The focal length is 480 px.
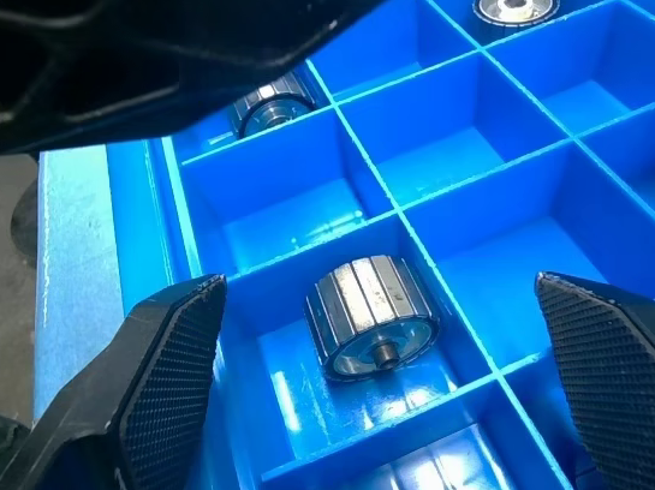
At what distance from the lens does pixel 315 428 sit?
13.6 cm

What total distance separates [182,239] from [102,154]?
0.111 metres

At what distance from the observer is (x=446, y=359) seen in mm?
139

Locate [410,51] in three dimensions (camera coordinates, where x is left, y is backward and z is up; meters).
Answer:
(-0.037, -0.207, 0.086)

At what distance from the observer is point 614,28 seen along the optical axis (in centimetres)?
17.1

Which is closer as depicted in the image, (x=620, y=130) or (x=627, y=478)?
(x=627, y=478)

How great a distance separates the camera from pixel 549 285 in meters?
0.096

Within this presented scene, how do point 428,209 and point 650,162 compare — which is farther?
point 650,162

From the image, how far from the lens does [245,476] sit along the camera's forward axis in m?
0.092

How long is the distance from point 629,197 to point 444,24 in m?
0.098

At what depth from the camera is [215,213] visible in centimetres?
17.1

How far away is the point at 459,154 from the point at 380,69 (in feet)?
0.192

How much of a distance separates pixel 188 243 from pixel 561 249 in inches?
4.58

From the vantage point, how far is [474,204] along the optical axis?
5.45 inches

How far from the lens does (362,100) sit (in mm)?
157

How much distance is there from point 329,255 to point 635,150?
4.12 inches

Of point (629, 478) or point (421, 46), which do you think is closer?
point (629, 478)

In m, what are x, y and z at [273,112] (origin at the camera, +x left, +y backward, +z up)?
(0.019, -0.169, 0.048)

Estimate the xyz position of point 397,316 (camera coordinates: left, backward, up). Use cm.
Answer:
(-1.7, -11.7, -1.8)

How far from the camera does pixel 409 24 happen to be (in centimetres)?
19.8

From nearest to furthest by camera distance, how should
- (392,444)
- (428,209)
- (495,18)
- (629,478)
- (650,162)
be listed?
(629,478), (392,444), (428,209), (650,162), (495,18)

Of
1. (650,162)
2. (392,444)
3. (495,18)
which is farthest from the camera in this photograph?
(495,18)

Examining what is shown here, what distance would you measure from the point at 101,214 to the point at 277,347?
102mm
